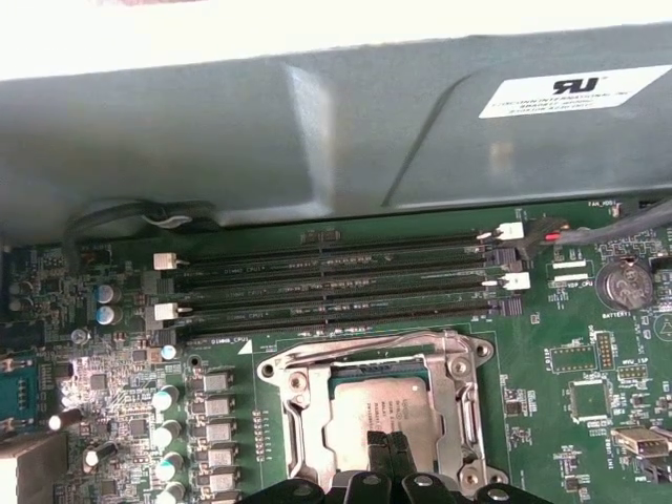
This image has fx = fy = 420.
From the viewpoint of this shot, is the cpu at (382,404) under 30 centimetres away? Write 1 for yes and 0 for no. 1
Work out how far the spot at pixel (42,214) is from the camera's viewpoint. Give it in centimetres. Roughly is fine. 14 centimetres.
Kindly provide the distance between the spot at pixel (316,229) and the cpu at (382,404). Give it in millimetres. 80 millimetres.
